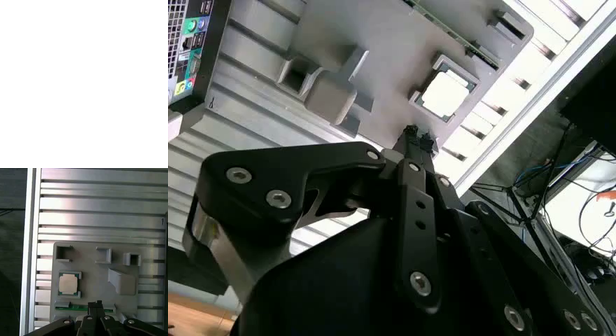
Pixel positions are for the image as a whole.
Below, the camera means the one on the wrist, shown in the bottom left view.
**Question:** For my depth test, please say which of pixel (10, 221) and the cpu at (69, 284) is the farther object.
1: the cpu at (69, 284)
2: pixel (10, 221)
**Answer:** 2

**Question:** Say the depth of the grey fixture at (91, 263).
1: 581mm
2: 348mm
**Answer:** 2

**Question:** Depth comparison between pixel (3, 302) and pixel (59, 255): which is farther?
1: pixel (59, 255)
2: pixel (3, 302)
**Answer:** 2

